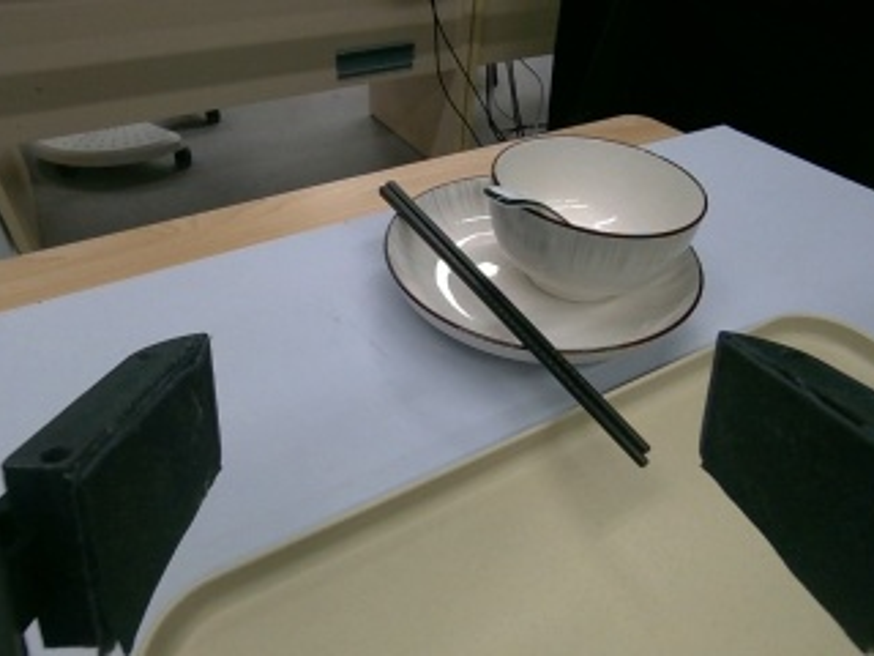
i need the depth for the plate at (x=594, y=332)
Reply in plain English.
Depth: 32.4 cm.
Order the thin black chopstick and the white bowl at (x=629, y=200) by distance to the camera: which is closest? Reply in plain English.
That's the thin black chopstick.
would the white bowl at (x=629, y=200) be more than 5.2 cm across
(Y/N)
Y
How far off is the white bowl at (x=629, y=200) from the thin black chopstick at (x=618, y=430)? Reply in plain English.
I get 17.5 cm.
